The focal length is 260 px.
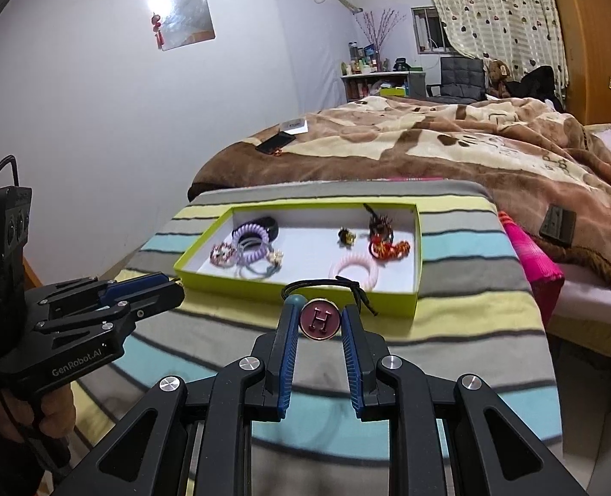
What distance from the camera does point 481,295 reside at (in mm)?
206

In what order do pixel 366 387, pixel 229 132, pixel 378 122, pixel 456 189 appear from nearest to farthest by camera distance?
pixel 366 387 < pixel 456 189 < pixel 378 122 < pixel 229 132

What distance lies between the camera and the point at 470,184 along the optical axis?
36.4 centimetres

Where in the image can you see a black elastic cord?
(356, 286)

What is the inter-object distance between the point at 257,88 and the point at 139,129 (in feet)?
2.949

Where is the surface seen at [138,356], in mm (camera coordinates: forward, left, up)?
(233, 188, -120)

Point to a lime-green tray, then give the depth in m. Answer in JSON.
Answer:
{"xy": [250, 292], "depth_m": 0.262}

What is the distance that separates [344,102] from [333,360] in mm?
2696

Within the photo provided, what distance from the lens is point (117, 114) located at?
1.051m

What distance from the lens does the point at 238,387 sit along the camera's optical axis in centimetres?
6.7

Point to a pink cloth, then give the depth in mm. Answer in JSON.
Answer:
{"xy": [533, 258], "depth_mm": 305}

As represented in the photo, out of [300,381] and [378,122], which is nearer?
[300,381]

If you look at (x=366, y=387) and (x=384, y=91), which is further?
(x=384, y=91)

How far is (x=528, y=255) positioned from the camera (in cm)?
31.2

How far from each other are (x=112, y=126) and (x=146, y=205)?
0.537 m

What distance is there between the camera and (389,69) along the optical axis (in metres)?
2.157

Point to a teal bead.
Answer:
(295, 301)

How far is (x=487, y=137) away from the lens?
726mm

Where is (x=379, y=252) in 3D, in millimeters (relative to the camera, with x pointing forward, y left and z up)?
(277, -80, -5)

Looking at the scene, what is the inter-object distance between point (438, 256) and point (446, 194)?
153 mm

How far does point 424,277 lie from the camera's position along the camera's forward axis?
24.6 cm
